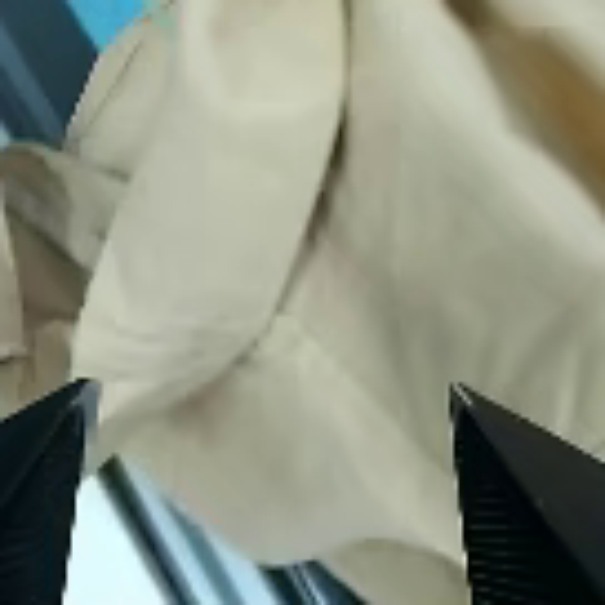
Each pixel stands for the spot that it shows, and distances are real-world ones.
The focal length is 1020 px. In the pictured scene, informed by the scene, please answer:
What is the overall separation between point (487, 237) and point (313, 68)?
0.051 metres

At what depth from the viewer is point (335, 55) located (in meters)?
0.217

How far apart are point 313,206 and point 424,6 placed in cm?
5.3

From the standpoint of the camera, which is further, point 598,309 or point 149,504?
point 149,504

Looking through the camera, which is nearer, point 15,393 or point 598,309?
point 598,309

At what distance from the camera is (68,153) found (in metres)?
0.488

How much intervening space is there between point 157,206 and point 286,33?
5.2 centimetres

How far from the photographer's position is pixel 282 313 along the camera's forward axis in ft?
0.857

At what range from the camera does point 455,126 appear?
206 millimetres

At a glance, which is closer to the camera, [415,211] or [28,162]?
[415,211]

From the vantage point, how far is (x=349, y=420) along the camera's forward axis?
0.266 metres

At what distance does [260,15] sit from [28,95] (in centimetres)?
36.0

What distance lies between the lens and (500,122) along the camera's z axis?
205 millimetres

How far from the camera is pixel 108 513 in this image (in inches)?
18.76

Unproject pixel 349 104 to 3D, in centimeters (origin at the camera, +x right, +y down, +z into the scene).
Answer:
(1.0, -4.3, 22.1)

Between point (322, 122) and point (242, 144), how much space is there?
0.018m

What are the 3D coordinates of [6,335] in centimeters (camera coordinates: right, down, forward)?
(-13.1, 1.5, 44.7)

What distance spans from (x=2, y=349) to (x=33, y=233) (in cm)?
5.8

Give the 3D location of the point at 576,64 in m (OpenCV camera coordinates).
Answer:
(0.061, -0.053, 0.230)

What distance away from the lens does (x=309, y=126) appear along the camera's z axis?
22.0 cm

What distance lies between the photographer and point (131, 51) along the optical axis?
1.572 ft
